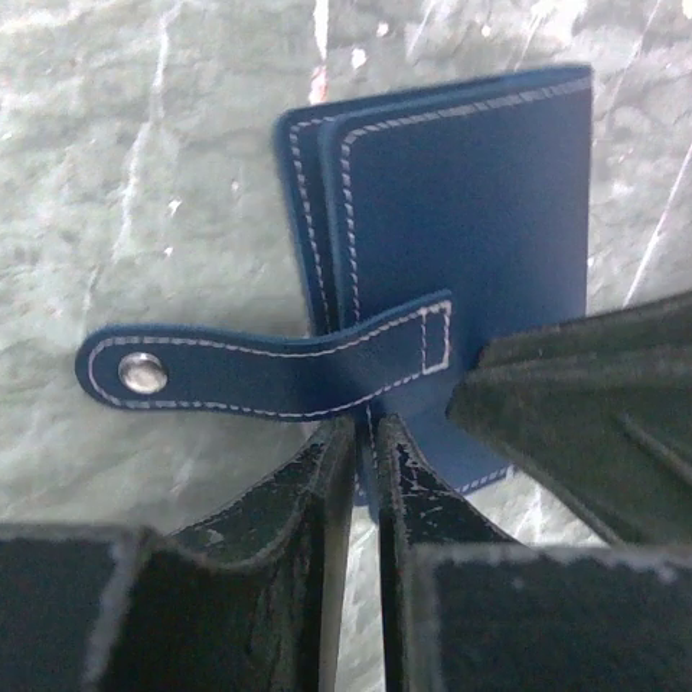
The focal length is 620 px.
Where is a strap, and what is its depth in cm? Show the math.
Location: (219, 371)
Opposite edges: (82, 386), (449, 348)
Span in pixels = √((449 − 82)² + (386 − 348)²) = 369 px
Physical span ≈ 8.1 cm
Depth = focal length × physical span ÷ span in pixels = 620 × 8.1 ÷ 369 = 13.6 cm
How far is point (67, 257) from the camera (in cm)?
12.1
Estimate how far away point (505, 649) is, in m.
0.03
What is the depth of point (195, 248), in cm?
13.3
